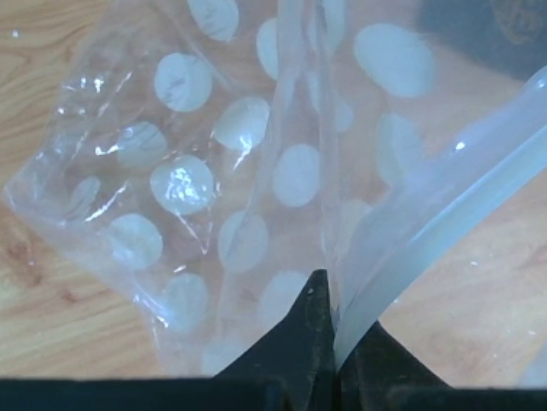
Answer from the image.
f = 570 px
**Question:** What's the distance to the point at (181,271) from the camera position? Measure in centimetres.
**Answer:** 31.2 centimetres.

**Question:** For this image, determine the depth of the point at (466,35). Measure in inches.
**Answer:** 11.1 inches.

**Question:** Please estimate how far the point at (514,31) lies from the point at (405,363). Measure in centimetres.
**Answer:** 24.5 centimetres.

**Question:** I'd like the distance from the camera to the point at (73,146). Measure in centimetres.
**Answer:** 31.2 centimetres.

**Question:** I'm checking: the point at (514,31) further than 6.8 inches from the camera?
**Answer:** Yes.

